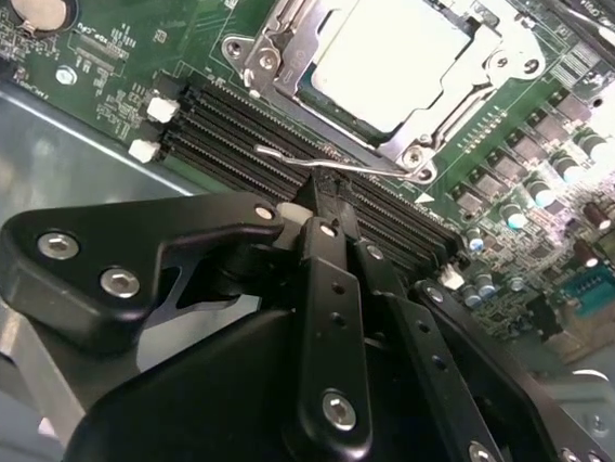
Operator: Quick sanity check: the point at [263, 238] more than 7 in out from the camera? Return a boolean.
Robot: false
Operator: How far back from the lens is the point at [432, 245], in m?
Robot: Approximately 0.206 m.
